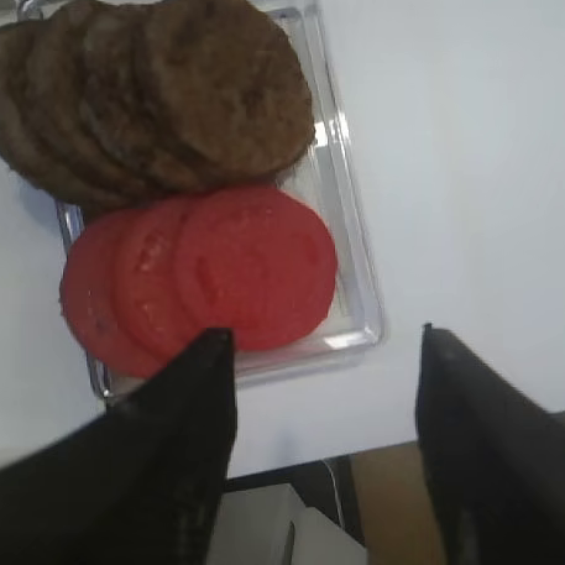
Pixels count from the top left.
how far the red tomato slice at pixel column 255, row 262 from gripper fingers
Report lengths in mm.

168 mm

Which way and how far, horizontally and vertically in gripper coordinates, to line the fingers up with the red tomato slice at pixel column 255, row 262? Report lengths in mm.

left 33 mm / down 43 mm

